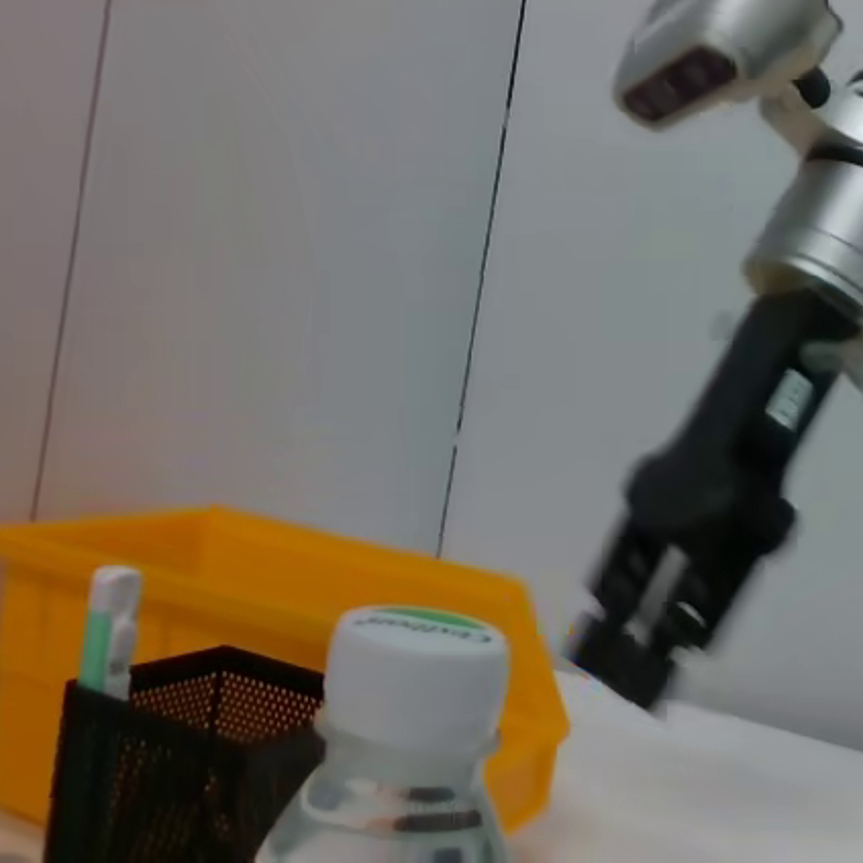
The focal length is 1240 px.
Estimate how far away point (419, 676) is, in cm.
20.8
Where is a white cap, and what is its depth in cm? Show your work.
Pixel: (413, 674)
Opposite edges: (327, 666), (504, 691)
Span in pixels = √((504 − 327)² + (691 − 666)²) = 179 px
Physical span ≈ 3.1 cm
Distance = focal length × physical span / span in pixels = 1240 × 3.1 / 179 = 21.5 cm
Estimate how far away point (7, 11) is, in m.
0.52
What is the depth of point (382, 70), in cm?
78.0
